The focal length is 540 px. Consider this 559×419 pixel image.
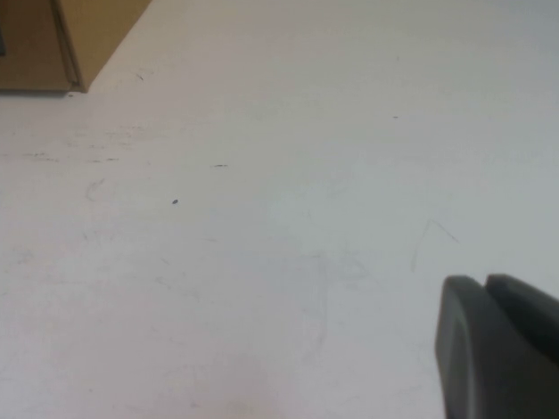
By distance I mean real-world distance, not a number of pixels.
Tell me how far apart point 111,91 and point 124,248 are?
20.4 centimetres

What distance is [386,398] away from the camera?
0.790 ft

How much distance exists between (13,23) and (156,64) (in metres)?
0.124

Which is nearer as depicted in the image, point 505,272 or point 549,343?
point 549,343

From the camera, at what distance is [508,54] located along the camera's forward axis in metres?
0.517

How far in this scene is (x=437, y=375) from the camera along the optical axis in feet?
0.820

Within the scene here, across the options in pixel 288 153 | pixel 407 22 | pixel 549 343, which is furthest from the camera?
pixel 407 22

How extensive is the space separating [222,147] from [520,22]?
378mm

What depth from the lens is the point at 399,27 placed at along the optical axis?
1.875 feet

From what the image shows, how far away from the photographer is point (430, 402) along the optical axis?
240mm

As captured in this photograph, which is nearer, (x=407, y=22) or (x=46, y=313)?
(x=46, y=313)

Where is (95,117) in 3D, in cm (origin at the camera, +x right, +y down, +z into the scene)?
(-14.7, -7.4, 43.3)

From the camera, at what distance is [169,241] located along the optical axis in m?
0.319

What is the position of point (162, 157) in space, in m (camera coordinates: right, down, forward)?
(-0.084, -0.038, 0.387)

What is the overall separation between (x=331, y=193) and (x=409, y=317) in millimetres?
108

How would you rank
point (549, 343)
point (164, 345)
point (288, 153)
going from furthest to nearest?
point (288, 153) > point (164, 345) > point (549, 343)

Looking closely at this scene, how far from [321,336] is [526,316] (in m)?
0.185

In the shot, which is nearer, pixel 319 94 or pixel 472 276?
pixel 472 276

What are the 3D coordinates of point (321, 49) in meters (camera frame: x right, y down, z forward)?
(0.041, -0.157, 0.531)

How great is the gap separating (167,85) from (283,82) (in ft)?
0.337

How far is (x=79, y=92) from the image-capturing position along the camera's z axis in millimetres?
466

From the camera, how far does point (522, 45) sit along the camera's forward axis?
20.99 inches

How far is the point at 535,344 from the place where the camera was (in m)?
0.072
